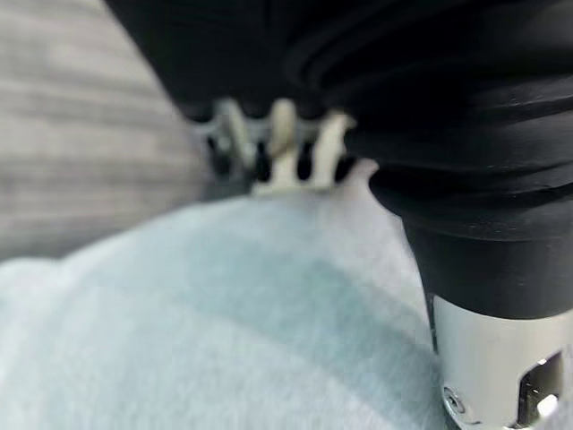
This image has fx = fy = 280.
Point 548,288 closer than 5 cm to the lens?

no

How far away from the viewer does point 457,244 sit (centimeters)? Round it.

8 cm

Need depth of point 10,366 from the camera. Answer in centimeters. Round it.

15 cm

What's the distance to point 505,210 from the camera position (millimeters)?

65 mm

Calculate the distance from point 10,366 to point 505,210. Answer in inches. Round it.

9 in

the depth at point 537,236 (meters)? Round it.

0.06 m

